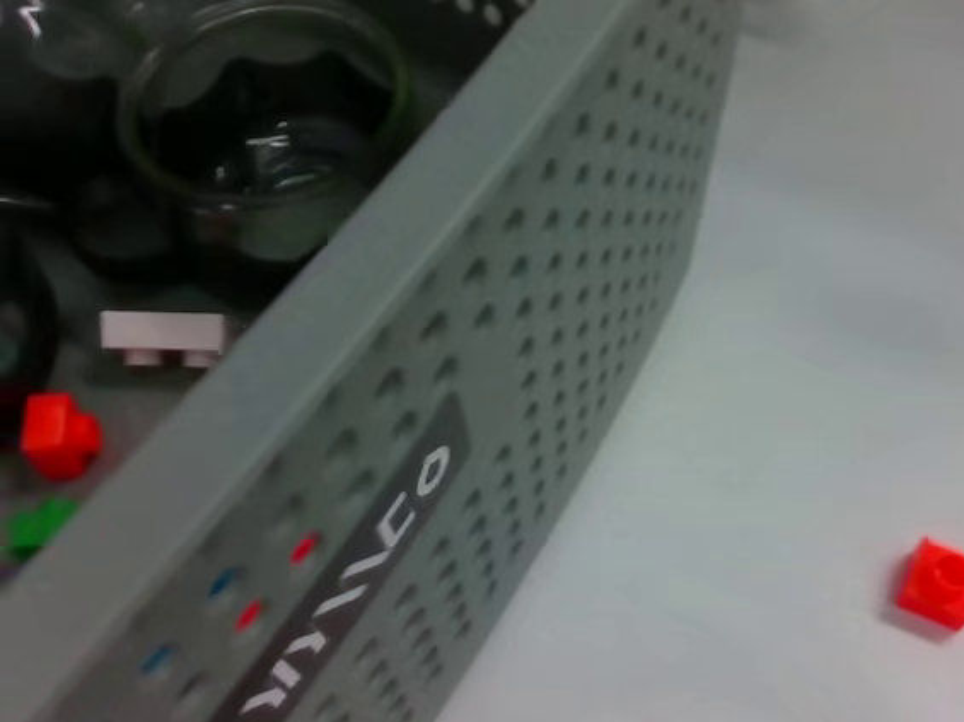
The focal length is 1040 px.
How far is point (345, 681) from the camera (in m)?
0.162
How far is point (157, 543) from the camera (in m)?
0.090
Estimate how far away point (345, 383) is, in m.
0.119
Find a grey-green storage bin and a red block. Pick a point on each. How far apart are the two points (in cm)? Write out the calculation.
Grey-green storage bin: at (248, 630), depth ≈ 12.6 cm
Red block: at (942, 588), depth ≈ 24.2 cm
Difference across the image ≈ 13.0 cm
Depth difference = 24.2 - 12.6 = 11.6 cm
Total distance = sqrt(difference across the image^2 + depth difference^2) = sqrt(13.0^2 + 11.6^2) = 17.4 cm
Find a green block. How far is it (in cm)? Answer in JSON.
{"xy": [31, 529], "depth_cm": 24.2}
